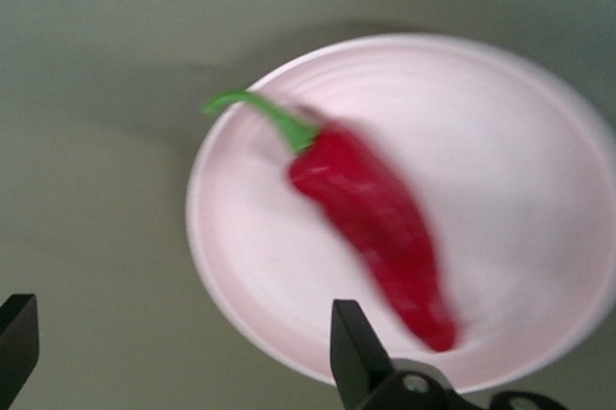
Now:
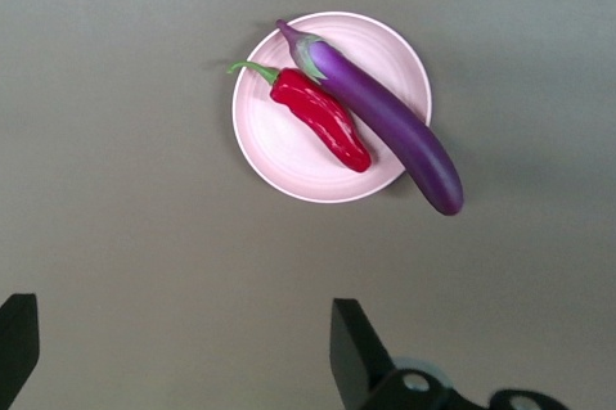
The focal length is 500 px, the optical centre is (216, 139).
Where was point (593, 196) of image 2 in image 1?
out of view
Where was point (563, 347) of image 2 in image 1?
out of view
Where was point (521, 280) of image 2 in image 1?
out of view
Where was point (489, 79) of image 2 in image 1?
out of view
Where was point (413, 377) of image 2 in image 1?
on the gripper
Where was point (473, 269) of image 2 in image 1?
out of view
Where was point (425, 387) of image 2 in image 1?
on the gripper
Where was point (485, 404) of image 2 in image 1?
on the gripper
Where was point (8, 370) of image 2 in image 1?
on the gripper
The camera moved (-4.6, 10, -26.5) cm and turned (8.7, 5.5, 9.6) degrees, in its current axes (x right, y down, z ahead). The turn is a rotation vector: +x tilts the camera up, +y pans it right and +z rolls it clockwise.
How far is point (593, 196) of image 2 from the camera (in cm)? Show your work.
Same point in image 1: out of view, so can't triangulate
Depth ≈ 51.9 cm
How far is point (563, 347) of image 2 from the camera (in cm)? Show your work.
Same point in image 1: out of view, so can't triangulate
Depth ≈ 56.5 cm
